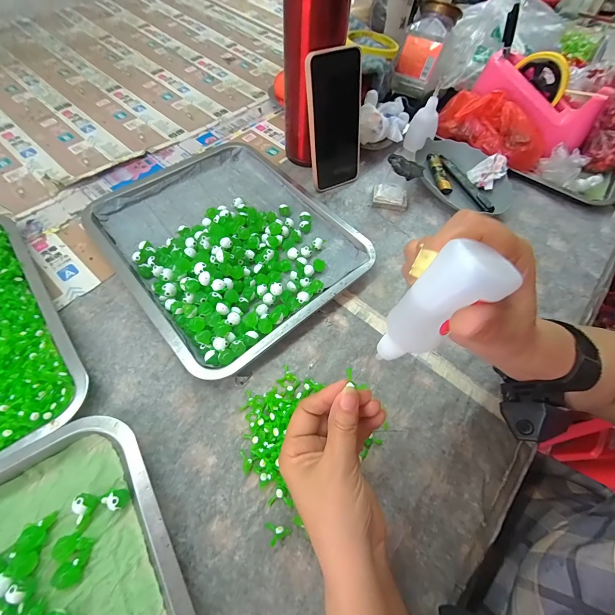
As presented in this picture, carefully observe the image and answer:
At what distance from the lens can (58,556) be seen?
0.228 metres

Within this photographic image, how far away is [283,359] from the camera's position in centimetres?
32.8

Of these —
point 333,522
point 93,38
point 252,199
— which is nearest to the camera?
point 333,522

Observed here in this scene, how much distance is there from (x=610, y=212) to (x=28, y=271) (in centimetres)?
79.6

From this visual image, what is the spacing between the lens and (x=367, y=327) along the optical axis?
0.351 meters

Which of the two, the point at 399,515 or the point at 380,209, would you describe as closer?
the point at 399,515

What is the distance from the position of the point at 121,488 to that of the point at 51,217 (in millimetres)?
365

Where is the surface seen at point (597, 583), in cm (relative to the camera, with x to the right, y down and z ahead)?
(18.6, 17.7, 19.4)

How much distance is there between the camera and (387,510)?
26.1 centimetres

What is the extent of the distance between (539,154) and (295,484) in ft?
1.909

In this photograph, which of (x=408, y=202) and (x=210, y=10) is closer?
(x=408, y=202)

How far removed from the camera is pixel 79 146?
0.478 metres

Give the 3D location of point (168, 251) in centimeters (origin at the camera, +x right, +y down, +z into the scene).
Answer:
(-17.0, -6.8, 37.1)

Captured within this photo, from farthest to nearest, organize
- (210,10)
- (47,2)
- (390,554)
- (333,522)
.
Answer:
(47,2) > (210,10) > (390,554) > (333,522)

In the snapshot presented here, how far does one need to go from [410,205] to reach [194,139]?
369mm

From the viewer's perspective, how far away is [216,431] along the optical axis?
0.947 ft

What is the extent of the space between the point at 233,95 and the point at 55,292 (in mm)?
472

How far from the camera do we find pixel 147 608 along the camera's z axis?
0.224m

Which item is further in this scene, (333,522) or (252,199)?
(252,199)

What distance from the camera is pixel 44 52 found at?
1.980ft

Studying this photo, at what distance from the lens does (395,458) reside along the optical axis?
283mm

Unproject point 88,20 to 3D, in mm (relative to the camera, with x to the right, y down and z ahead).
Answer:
(-492, -645, 682)

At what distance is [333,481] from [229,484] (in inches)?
4.77
